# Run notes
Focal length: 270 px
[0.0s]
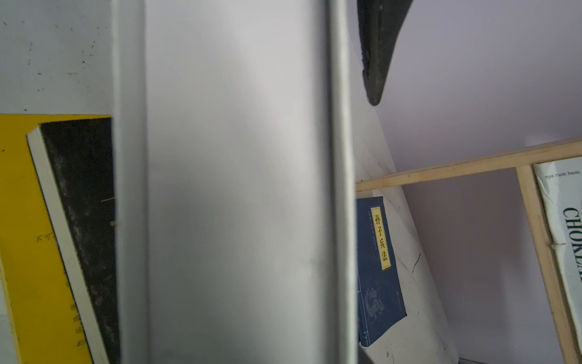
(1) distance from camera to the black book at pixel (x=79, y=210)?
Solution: 0.149 m
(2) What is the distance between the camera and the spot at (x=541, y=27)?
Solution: 0.478 m
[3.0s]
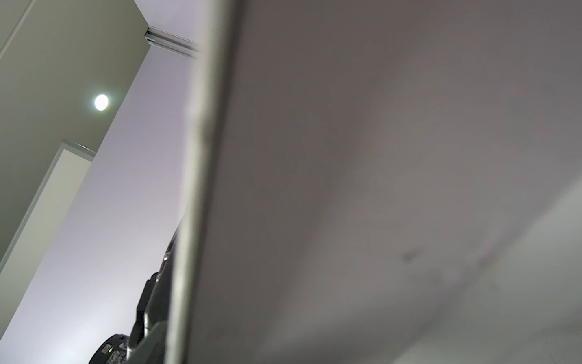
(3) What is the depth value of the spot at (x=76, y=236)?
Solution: 0.642 m
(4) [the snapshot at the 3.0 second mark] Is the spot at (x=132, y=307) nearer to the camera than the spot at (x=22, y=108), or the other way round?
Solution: the spot at (x=132, y=307)
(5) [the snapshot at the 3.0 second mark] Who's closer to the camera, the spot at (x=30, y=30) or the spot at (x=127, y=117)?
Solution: the spot at (x=127, y=117)
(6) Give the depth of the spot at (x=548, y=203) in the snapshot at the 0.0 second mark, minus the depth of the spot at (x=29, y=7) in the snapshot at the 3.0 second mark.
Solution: -0.884 m
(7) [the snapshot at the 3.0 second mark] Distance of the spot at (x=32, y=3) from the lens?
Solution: 1.225 m
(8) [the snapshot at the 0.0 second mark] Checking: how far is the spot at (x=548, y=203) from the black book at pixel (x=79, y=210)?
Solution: 0.434 m
